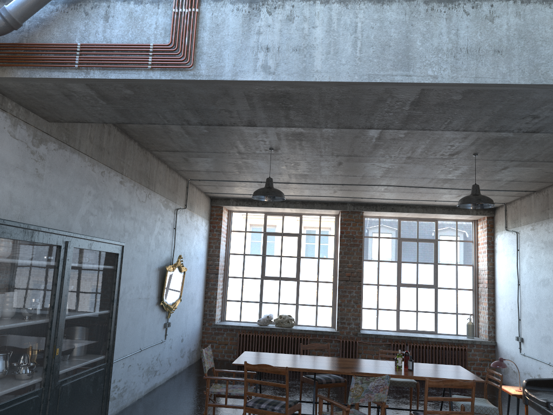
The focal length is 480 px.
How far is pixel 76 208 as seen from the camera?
17.8 feet

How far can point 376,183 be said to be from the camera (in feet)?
30.4

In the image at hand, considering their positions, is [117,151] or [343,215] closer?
[117,151]

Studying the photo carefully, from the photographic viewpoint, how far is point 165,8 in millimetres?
3684

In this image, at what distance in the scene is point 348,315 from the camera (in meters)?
11.3

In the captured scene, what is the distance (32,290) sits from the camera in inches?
146

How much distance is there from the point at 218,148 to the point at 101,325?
331 cm

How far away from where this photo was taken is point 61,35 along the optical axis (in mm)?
3728

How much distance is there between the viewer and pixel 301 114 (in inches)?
166

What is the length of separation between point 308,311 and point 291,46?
9469 mm

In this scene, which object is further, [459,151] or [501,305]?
[501,305]

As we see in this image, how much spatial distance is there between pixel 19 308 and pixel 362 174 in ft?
20.3

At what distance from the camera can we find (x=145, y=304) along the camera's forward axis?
25.3 ft

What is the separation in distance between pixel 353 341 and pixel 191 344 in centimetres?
369

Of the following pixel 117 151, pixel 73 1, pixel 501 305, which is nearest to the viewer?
pixel 73 1

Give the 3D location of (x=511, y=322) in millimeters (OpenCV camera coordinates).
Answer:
(4939, 2427, 10080)

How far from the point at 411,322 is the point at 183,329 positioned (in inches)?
222

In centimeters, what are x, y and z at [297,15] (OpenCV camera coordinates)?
(16, -143, 358)

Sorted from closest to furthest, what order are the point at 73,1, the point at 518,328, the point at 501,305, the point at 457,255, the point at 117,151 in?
the point at 73,1 → the point at 117,151 → the point at 518,328 → the point at 501,305 → the point at 457,255

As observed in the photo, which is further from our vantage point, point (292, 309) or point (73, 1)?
point (292, 309)

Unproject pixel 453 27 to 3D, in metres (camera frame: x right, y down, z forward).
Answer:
(1.28, -1.30, 3.46)

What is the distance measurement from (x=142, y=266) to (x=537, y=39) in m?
6.07

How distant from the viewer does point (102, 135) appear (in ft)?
19.6
